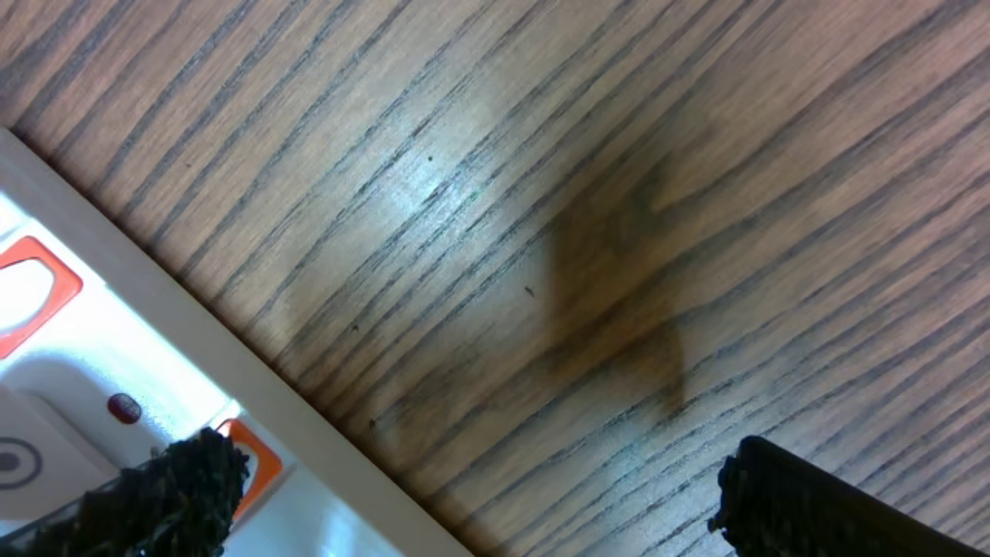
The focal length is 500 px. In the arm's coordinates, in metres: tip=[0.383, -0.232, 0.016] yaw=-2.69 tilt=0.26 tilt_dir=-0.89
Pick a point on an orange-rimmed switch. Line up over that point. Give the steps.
Orange-rimmed switch: pixel (28, 249)
Where the gripper would land: (495, 411)
Offset right in the picture ≈ -0.090 m
Offset up in the picture ≈ 0.038 m
Picture right, in the arm's axes = (cos(yaw), sin(yaw)) = (cos(-2.69), sin(-2.69)) = (-0.900, -0.436)
Picture up, in the arm's axes = (-sin(yaw), cos(yaw)) = (0.436, -0.900)
Move = offset right * picture right + offset up * picture up = -0.090 * (-0.900, -0.436) + 0.038 * (0.436, -0.900) = (0.098, 0.005) m
Target = tip + move = (0.383, -0.232) + (0.098, 0.005) = (0.481, -0.227) m
Distance to move = sqrt(0.098^2 + 0.005^2) = 0.098 m
Already lined up (within 0.02 m)? 0.098 >= 0.02, so no
